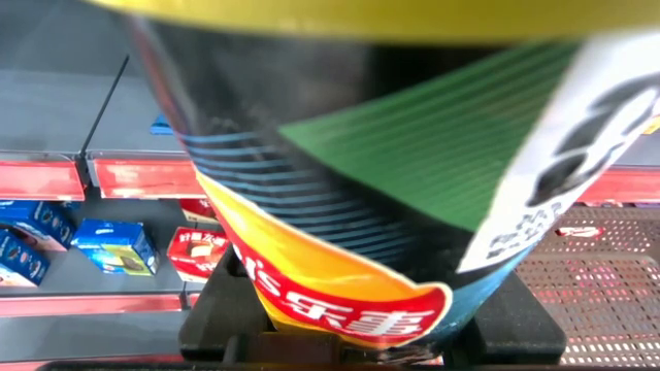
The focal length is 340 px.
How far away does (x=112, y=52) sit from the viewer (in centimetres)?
38.0

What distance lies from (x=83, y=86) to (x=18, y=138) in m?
0.079

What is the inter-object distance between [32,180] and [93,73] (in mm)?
128

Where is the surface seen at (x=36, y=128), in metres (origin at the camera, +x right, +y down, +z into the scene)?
(-0.273, -0.054, 0.313)

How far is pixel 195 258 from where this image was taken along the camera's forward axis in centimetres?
55.1

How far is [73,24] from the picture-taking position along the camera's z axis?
401 mm

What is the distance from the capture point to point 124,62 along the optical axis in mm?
373

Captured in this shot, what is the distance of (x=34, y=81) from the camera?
0.345m

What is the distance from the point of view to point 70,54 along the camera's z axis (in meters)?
0.372

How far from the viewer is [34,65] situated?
1.175ft

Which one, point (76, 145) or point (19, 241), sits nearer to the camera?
point (76, 145)

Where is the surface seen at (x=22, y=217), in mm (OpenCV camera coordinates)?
(-499, 52, 545)

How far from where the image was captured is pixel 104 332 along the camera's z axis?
2.586 feet

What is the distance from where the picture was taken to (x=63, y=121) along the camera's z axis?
0.320m

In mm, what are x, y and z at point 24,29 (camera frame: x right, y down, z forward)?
(-354, -182, 390)

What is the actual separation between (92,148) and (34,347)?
2.607ft

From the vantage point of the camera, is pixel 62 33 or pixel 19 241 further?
pixel 19 241

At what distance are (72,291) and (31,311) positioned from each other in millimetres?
83

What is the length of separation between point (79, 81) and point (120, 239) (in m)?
0.284

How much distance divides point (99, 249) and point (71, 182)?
29.5 centimetres

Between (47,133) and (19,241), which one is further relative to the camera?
(19,241)
